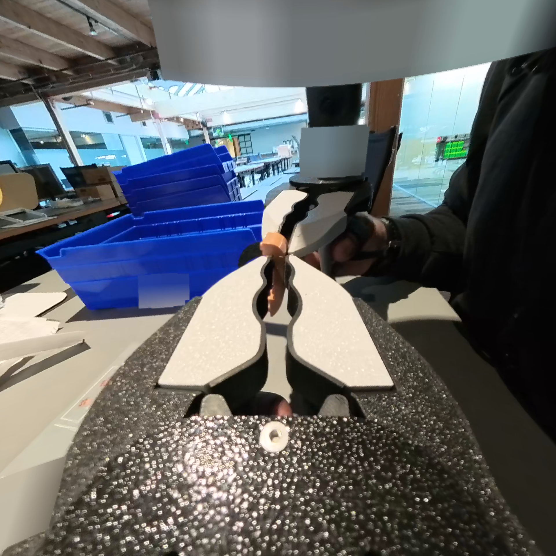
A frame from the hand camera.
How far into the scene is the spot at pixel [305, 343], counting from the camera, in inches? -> 3 inches
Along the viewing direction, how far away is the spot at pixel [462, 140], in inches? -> 130 inches
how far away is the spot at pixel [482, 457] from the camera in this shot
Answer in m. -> 0.14 metres
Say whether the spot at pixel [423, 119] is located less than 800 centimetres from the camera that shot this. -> yes
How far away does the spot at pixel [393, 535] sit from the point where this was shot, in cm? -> 4 centimetres
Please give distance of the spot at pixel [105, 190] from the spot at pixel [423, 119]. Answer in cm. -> 453 centimetres
